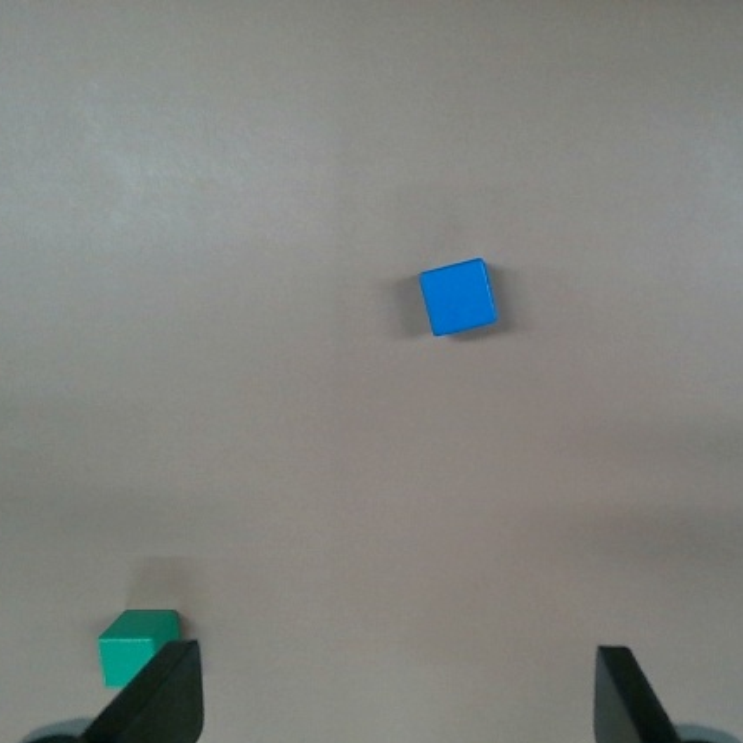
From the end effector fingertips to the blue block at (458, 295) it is thirty-seven centimetres.
